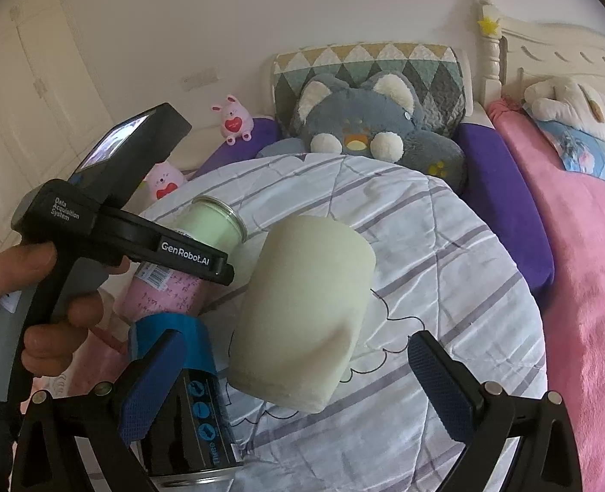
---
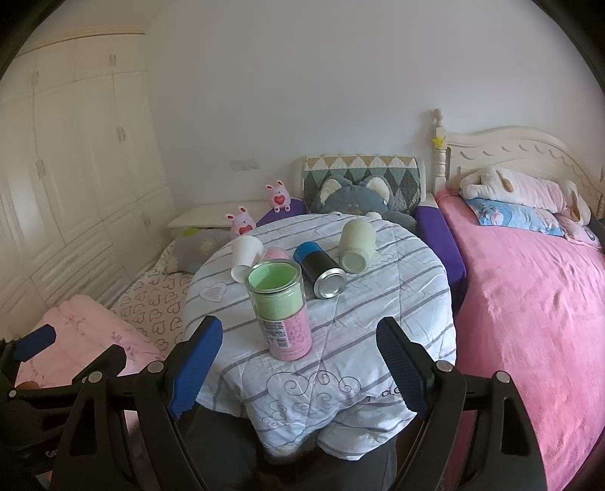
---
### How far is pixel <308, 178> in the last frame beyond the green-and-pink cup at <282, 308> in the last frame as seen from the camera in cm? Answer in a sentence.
Taking the green-and-pink cup at <282, 308> in the last frame as the reference, pixel <308, 178> in the last frame is farther away by 101.6 centimetres.

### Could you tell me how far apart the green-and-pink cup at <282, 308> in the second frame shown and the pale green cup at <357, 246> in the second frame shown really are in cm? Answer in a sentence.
The green-and-pink cup at <282, 308> in the second frame shown and the pale green cup at <357, 246> in the second frame shown are 22.9 centimetres apart.

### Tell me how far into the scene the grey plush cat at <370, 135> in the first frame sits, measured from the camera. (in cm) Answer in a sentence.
The scene depth at the grey plush cat at <370, 135> in the first frame is 67.6 centimetres.

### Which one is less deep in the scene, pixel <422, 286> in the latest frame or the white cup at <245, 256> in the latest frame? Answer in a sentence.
Between pixel <422, 286> in the latest frame and the white cup at <245, 256> in the latest frame, the one that comes first in depth is pixel <422, 286> in the latest frame.

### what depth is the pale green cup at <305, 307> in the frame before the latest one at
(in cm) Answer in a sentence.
The pale green cup at <305, 307> in the frame before the latest one sits 13.0 centimetres from the camera.

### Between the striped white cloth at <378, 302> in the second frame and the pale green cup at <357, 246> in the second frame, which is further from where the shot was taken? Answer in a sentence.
Between the pale green cup at <357, 246> in the second frame and the striped white cloth at <378, 302> in the second frame, the greater distance from the camera belongs to the pale green cup.

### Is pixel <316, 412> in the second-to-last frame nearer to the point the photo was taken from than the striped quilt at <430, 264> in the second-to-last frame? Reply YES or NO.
YES

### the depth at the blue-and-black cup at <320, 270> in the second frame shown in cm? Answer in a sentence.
The distance from the camera to the blue-and-black cup at <320, 270> in the second frame shown is 38.3 centimetres.

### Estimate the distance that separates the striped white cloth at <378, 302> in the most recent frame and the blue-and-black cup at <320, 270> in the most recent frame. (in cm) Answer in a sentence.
A string stretched from the striped white cloth at <378, 302> in the most recent frame to the blue-and-black cup at <320, 270> in the most recent frame would measure 11.1 centimetres.

